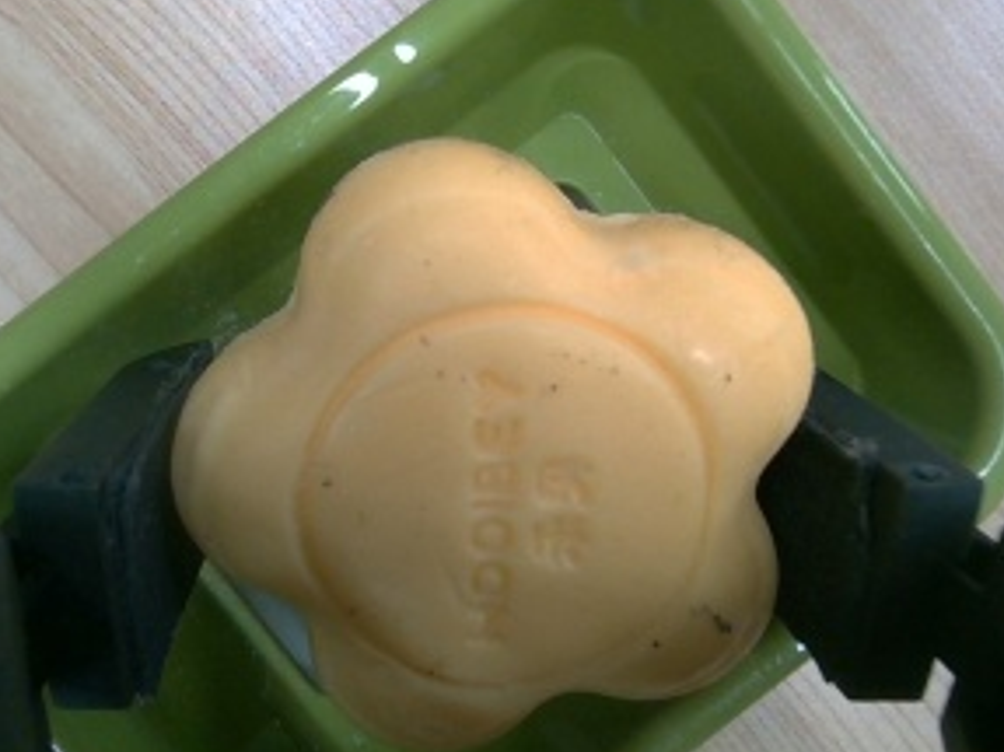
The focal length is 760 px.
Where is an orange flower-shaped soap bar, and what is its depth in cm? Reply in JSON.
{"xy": [477, 442], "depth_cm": 6.1}
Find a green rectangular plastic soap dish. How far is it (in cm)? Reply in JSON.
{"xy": [624, 64], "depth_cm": 10.8}
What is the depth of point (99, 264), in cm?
9.1
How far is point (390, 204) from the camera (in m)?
0.064
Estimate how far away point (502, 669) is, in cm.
6.6
